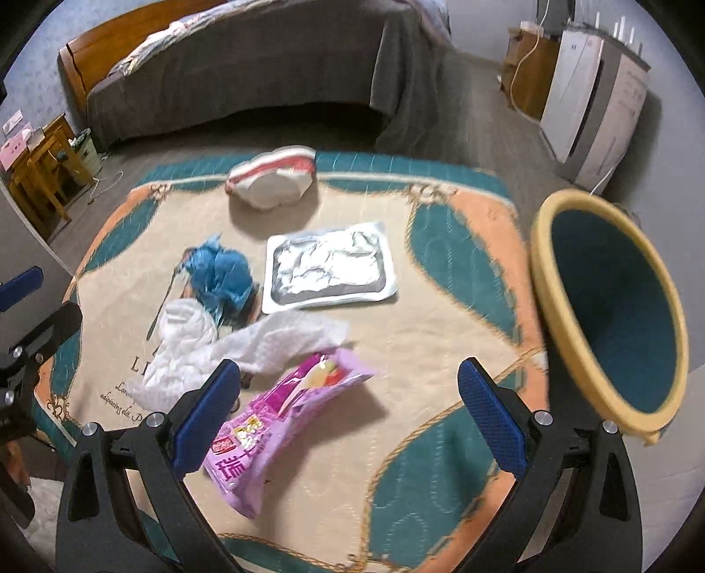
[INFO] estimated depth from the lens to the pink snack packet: 125 mm
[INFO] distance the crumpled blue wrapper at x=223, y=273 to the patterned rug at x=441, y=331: 149 mm
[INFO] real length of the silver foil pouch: 98 mm
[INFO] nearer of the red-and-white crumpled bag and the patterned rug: the patterned rug
